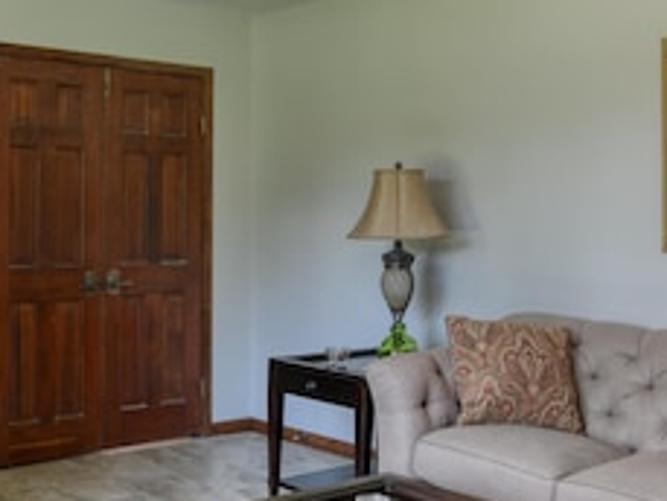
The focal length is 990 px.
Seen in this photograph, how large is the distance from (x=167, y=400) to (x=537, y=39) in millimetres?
2855

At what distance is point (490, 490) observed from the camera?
328 centimetres

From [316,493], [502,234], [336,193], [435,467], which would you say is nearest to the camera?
[316,493]

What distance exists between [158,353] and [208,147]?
1.22m

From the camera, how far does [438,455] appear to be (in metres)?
3.48

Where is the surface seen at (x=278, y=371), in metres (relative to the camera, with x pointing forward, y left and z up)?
(4.43, 0.25, -0.54)

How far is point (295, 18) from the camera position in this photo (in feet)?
18.6

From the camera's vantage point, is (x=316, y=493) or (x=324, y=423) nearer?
(x=316, y=493)

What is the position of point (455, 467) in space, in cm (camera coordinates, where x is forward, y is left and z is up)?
(341, -41, -74)

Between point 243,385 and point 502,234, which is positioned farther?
point 243,385

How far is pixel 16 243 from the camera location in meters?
5.03

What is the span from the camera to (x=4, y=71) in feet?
16.2

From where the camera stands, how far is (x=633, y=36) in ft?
13.2

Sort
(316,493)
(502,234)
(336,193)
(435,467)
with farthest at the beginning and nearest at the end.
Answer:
(336,193) > (502,234) > (435,467) > (316,493)

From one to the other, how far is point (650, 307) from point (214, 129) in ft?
9.22

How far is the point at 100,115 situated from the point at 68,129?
0.21 m

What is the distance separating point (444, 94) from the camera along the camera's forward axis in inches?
189

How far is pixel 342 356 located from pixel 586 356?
1186 millimetres

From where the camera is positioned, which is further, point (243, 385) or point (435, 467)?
point (243, 385)

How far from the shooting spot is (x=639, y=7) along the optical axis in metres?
4.01

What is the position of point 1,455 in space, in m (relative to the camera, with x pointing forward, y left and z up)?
(4.99, 1.68, -1.03)

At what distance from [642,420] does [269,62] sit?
10.6ft

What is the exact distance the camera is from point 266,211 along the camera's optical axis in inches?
232
